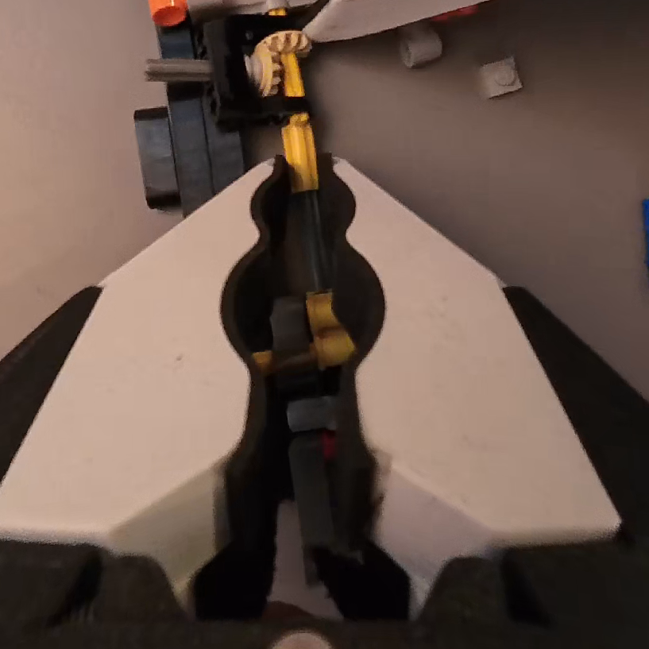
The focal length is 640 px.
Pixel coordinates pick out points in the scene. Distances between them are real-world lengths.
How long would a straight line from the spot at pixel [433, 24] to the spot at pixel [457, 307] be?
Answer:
About 95 mm.
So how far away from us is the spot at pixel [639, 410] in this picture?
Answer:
It's roughly 79 mm from the lens.
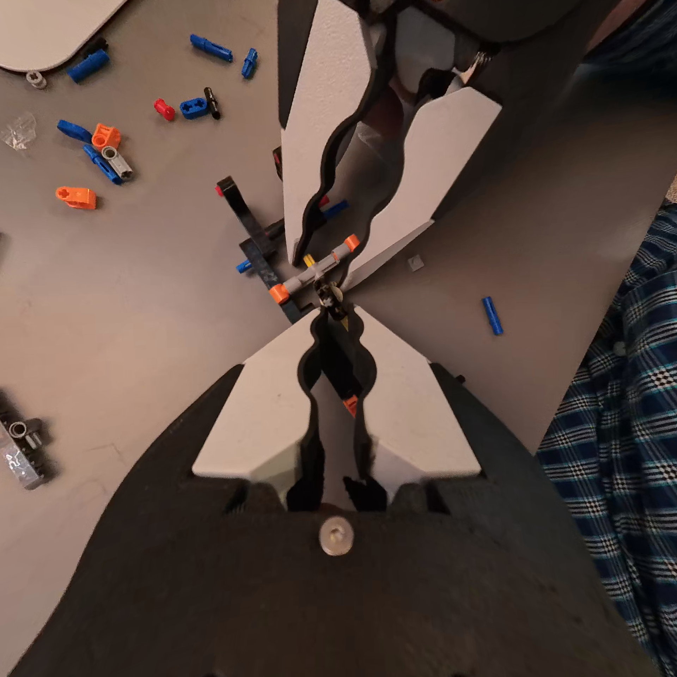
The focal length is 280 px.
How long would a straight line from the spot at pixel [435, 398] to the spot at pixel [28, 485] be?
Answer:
About 193 mm.
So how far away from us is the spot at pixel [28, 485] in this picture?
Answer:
It's roughly 136 mm from the lens.
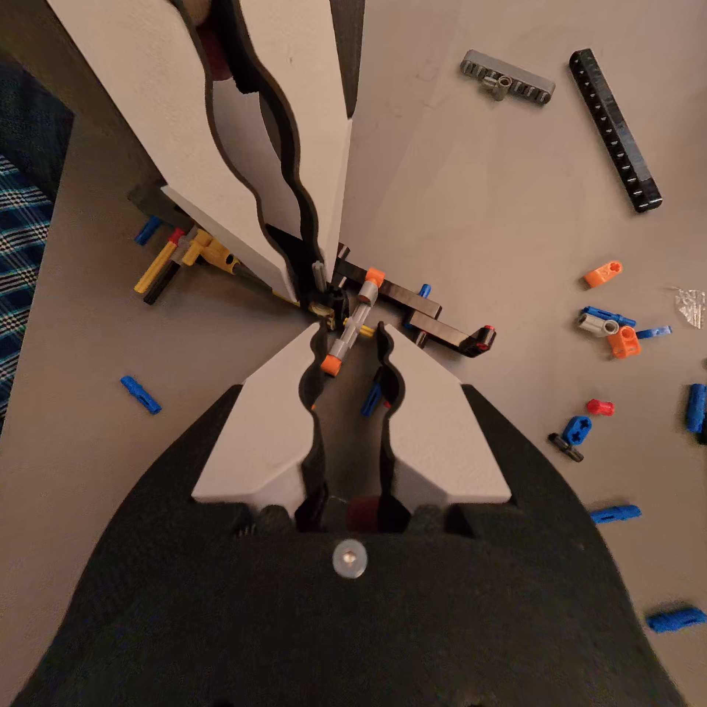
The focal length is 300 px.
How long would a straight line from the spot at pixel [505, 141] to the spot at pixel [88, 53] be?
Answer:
About 189 mm.
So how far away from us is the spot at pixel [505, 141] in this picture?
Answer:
It's roughly 172 mm from the lens.
